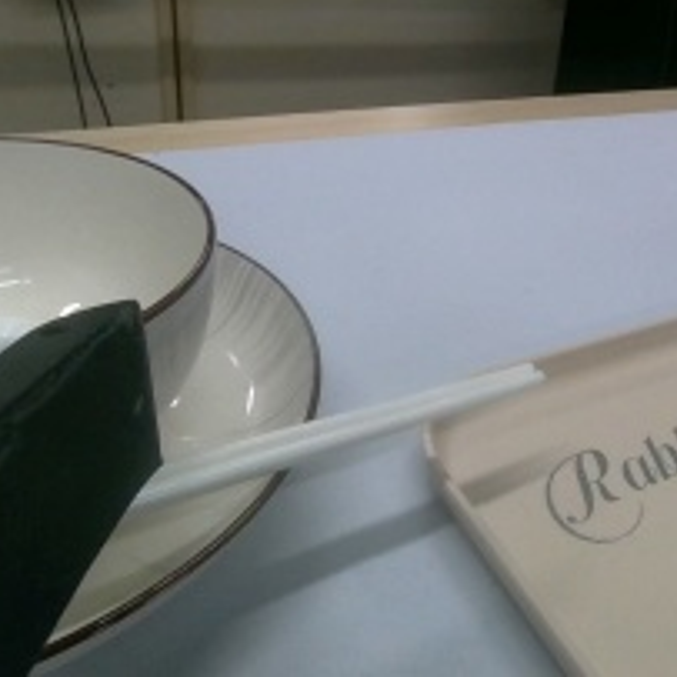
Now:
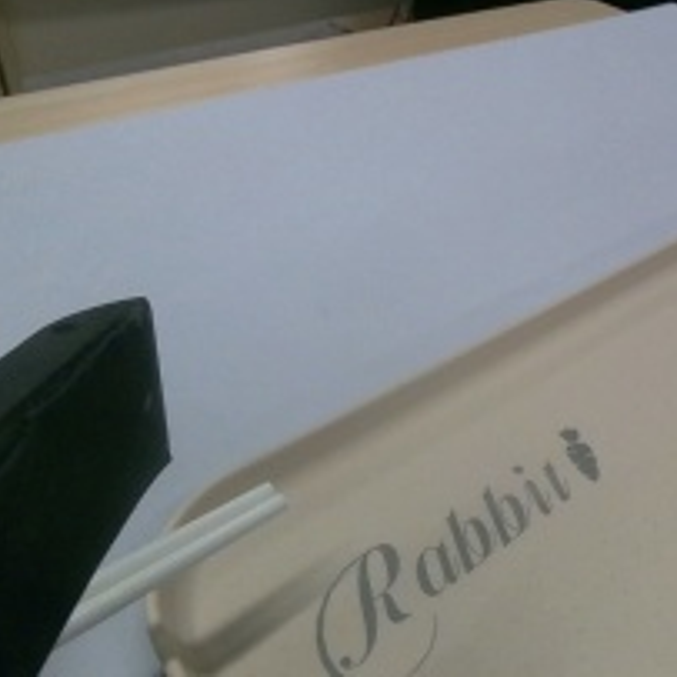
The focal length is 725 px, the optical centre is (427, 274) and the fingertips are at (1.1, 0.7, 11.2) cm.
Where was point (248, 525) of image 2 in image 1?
[513, 389]
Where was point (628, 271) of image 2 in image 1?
out of view
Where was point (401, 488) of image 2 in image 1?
[606, 415]
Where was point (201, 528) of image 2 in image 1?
[485, 379]
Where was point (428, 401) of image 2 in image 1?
[624, 359]
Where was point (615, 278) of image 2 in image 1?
out of view
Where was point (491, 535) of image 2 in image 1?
out of view
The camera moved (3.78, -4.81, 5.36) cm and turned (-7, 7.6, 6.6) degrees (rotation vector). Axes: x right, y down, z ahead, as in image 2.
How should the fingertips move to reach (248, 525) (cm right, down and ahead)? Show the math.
Match in image 1: (513, 389)
Lens distortion: small
Without the rotation = (513, 389) rotated by (7, -7.6, -6.6) degrees = (423, 294)
Parallax in y = 294 − 525 = -231 px
Pixels from centre = 294 − 274 = 20 px
Depth = (focal length × move down − pixels from centre × move ahead) / parallax = (725 × (-4.81) − 20 × 5.36) / (-231) = (-3487.25 − 107.2) / (-231) = -3594.45 / (-231) = 15.6 cm
Right of the camera = (x − centre x) × depth / focal length = (248 − 427) × 15.6 / 725 = -3.9 cm
Down from the camera = (y − centre y) × depth / focal length = (525 − 274) × 15.6 / 725 = 5.4 cm
Offset = (right, down, depth) − fingertips = (-3.9, 5.4, 15.6) − (1.1, 0.7, 11.2) = (-5.0, 4.7, 4.4) cm
Between the fingers? no
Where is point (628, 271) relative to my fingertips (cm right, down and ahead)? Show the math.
Match in image 1: out of view, so can't triangulate
Estimated depth ≈ 28.2 cm
Right of the camera = (x − centre x) × depth / focal length = (628 − 427) × 28.2 / 725 = 7.8 cm
Down from the camera = (y − centre y) × depth / focal length = (271 − 274) × 28.2 / 725 = -0.1 cm
Offset = (right, down, depth) − fingertips = (7.8, -0.1, 28.2) − (1.1, 0.7, 11.2) = (6.7, -0.8, 17.0) cm
Between the fingers? no
